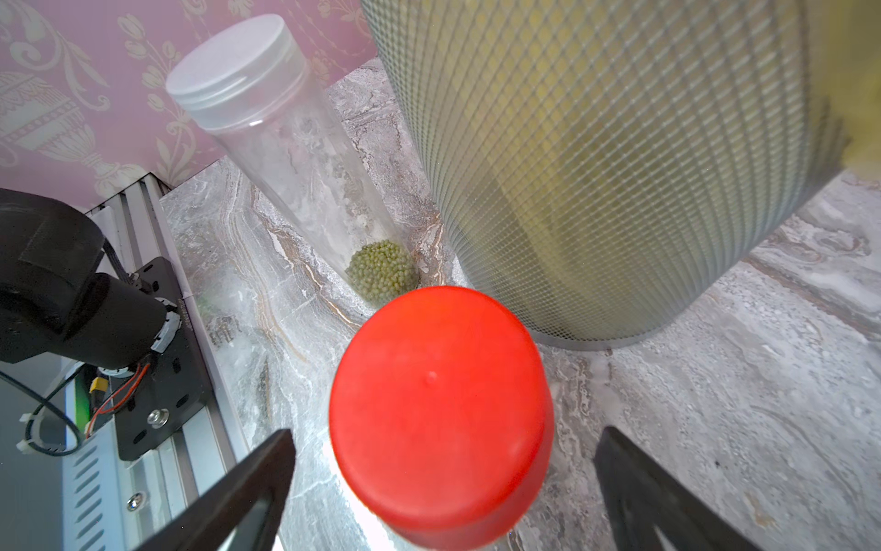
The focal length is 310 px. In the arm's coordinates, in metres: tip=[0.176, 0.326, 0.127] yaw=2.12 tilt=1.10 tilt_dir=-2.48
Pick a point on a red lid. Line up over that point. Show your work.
Red lid: pixel (441, 396)
Going straight down, the gripper lands at: (442, 446)
Gap right in the image ~ 0.004 m
Gap up in the image ~ 0.008 m
Image right, in the arm's axes = (cos(yaw), sin(yaw)) = (cos(2.12), sin(2.12)) = (-0.522, 0.853)
Image up, in the arm's axes = (-sin(yaw), cos(yaw)) = (-0.853, -0.522)
Move = gap right * image right + gap up * image up = 0.004 * (-0.522, 0.853) + 0.008 * (-0.853, -0.522) = (-0.009, -0.001) m
Goal = tip + move = (0.176, 0.326) + (-0.009, -0.001) = (0.167, 0.325) m
Distance to move = sqrt((-0.009)**2 + (-0.001)**2) = 0.009 m
Lined up already (within 0.02 m)? 0.009 < 0.02, so yes
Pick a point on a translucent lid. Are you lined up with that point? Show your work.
Translucent lid: pixel (239, 67)
Going straight down, the gripper lands at: (442, 446)
Gap right in the image ~ -0.067 m
Gap up in the image ~ 0.114 m
Image right, in the arm's axes = (cos(yaw), sin(yaw)) = (cos(2.12), sin(2.12)) = (-0.522, 0.853)
Image up, in the arm's axes = (-sin(yaw), cos(yaw)) = (-0.853, -0.522)
Move = gap right * image right + gap up * image up = -0.067 * (-0.522, 0.853) + 0.114 * (-0.853, -0.522) = (-0.062, -0.117) m
Goal = tip + move = (0.176, 0.326) + (-0.062, -0.117) = (0.114, 0.209) m
Distance to move = sqrt((-0.062)**2 + (-0.117)**2) = 0.132 m
Lined up (within 0.02 m)? 0.132 >= 0.02, so no
